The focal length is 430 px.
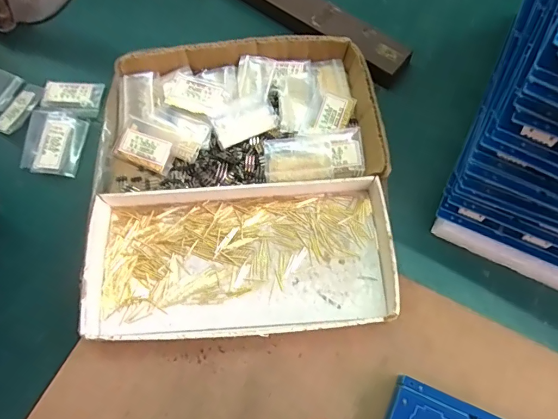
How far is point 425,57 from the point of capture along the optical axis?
13.57 inches

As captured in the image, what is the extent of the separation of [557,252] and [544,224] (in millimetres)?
30

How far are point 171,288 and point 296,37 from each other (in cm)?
20.2

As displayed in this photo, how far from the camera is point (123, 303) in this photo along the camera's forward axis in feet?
0.91

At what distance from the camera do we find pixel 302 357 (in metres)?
0.27

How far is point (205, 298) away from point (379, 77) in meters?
0.21

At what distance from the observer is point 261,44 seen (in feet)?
1.07

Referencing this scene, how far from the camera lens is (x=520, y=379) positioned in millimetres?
257

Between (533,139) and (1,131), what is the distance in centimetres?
36.0

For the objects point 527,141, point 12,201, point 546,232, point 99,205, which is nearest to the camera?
point 527,141

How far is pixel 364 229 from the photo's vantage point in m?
0.29

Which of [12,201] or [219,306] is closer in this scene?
[219,306]

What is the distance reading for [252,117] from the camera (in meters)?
0.31

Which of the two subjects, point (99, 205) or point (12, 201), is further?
point (12, 201)

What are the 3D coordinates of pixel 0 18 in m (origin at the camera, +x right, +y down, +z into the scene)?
(-0.223, -0.153, 0.348)

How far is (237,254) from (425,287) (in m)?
0.12

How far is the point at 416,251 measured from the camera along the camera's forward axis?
0.952 feet

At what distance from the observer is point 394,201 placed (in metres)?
0.30

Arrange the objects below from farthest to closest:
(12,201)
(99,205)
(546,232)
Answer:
1. (12,201)
2. (99,205)
3. (546,232)

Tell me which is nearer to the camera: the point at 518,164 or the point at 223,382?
the point at 518,164

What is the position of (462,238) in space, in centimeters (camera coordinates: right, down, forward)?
(11.9, 1.9, 28.2)

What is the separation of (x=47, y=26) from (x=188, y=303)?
289mm

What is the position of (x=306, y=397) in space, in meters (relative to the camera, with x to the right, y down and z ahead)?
(0.016, 0.112, 0.260)
